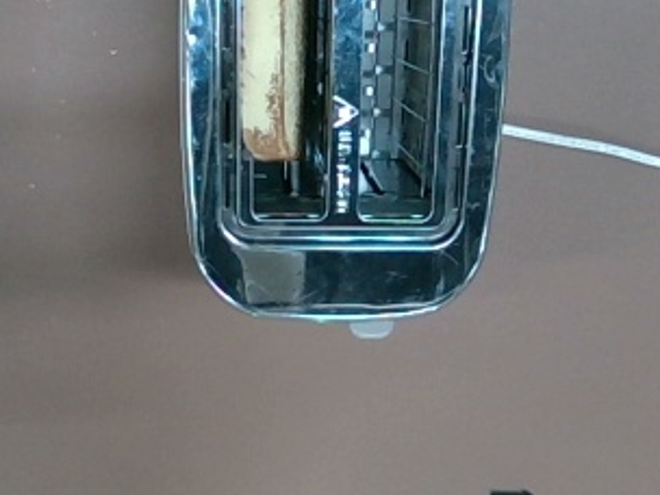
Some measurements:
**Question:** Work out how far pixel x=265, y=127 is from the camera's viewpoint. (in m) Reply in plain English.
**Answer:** Along the camera's viewing axis, pixel x=265, y=127 is 0.390 m out.

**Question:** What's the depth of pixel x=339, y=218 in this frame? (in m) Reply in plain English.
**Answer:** Along the camera's viewing axis, pixel x=339, y=218 is 0.417 m out.

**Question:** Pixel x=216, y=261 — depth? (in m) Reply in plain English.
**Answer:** Seen from the camera, pixel x=216, y=261 lies at a depth of 0.420 m.

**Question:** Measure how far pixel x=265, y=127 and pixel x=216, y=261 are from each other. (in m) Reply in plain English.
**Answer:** The real-world distance between pixel x=265, y=127 and pixel x=216, y=261 is approximately 0.075 m.

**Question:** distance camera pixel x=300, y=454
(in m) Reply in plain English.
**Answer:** Along the camera's viewing axis, pixel x=300, y=454 is 0.654 m out.

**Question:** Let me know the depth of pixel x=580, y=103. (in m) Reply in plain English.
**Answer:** The camera's distance to pixel x=580, y=103 comes out to 0.591 m.

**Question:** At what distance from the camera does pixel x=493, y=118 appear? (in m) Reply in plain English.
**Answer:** From the viewpoint of this photo, pixel x=493, y=118 is 0.408 m away.

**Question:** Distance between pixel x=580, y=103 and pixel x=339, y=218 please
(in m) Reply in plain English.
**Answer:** From pixel x=580, y=103 to pixel x=339, y=218 it is 0.259 m.

